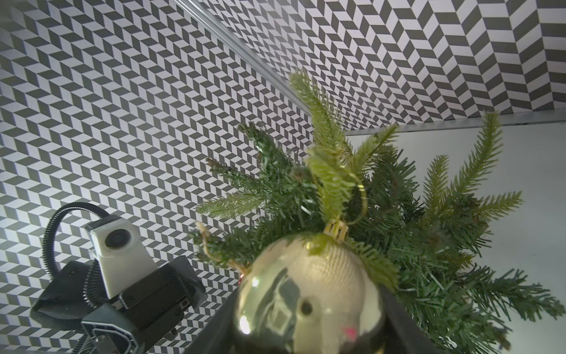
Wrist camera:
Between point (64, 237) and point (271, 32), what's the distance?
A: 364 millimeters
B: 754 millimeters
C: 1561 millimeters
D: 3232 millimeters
B
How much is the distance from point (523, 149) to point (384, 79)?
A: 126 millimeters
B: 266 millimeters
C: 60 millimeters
B
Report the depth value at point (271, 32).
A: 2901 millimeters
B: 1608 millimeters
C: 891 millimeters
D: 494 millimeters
D
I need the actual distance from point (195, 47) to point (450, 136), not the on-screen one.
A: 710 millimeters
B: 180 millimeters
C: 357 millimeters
A
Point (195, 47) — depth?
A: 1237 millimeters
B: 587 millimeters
B
